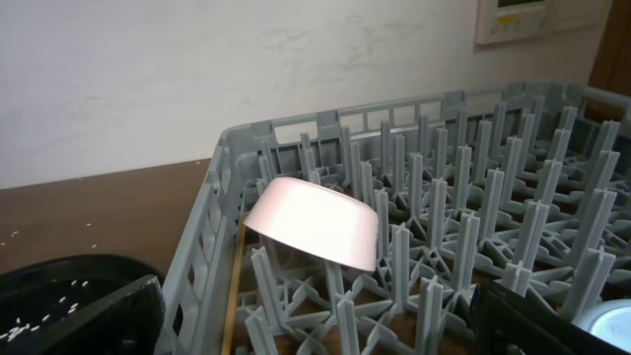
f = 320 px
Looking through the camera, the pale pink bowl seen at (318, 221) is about 0.235 m away.
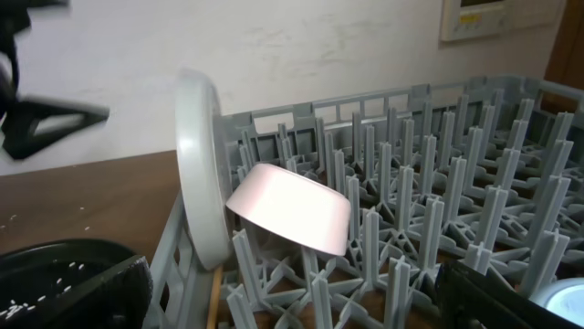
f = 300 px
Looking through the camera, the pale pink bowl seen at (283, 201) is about 0.236 m away.
